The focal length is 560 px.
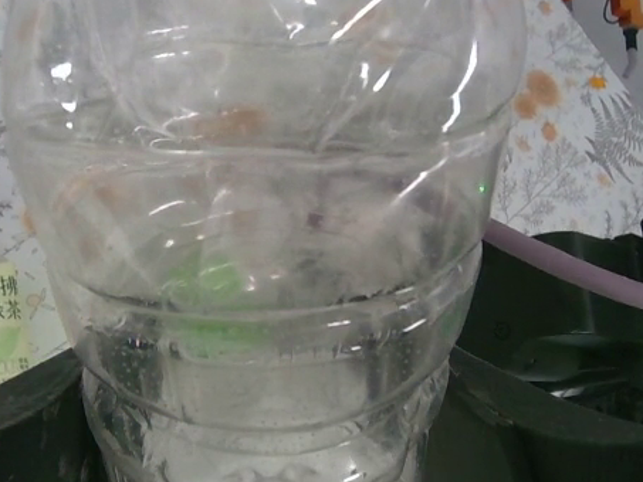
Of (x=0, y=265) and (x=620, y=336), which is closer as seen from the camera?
(x=620, y=336)

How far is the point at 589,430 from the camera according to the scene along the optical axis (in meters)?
0.070

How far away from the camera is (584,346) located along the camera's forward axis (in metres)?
0.198

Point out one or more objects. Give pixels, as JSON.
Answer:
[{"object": "bottle", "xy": [268, 260]}]

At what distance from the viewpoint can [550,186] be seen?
616 mm

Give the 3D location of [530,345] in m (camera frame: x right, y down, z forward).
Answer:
(0.071, 0.036, 0.197)

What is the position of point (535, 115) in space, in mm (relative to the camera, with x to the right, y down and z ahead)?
(235, -139, 639)

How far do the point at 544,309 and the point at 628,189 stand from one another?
1.785ft

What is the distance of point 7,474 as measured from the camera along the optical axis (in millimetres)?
65

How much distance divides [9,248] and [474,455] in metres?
0.396

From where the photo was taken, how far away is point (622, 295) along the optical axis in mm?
192

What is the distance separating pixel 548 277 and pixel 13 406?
173mm

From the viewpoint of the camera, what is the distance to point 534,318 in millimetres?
197

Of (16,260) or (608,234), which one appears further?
(608,234)

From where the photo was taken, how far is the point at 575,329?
188 millimetres

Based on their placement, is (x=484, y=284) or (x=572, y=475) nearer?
(x=572, y=475)

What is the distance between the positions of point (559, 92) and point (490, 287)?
53.4cm

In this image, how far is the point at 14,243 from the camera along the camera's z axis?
15.36 inches
